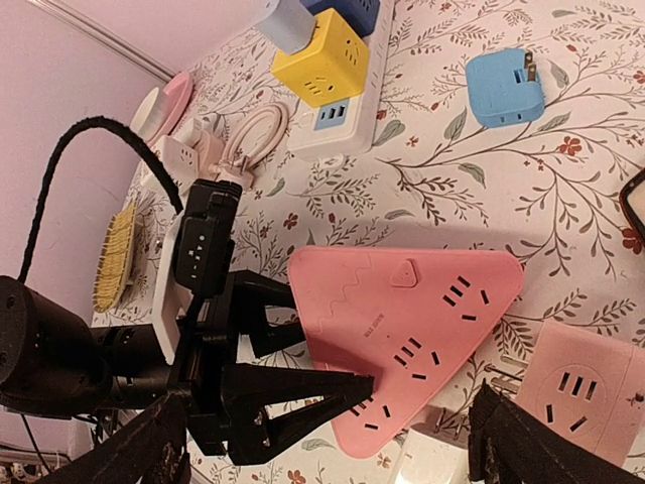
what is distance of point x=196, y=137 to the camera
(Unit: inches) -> approximately 17.6 in
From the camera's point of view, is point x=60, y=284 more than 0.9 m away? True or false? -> false
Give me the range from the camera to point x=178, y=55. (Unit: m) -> approximately 0.737 m
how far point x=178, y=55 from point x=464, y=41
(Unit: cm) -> approximately 74.5 cm
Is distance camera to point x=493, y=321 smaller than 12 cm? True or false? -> false
